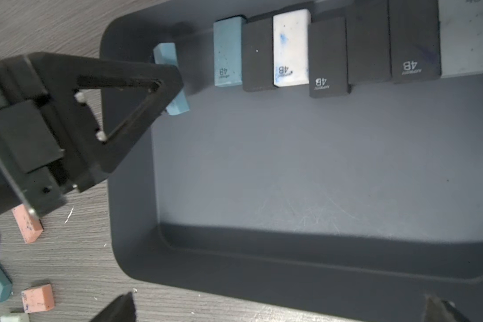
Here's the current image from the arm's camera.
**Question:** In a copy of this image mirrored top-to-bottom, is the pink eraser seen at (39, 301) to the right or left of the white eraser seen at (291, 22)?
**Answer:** Left

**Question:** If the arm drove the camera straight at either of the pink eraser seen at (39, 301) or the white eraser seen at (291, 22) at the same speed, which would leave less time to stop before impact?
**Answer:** The white eraser

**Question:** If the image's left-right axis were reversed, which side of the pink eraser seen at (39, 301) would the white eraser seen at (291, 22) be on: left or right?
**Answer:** Left

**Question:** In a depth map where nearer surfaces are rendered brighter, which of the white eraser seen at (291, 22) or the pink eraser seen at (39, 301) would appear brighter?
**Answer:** The white eraser

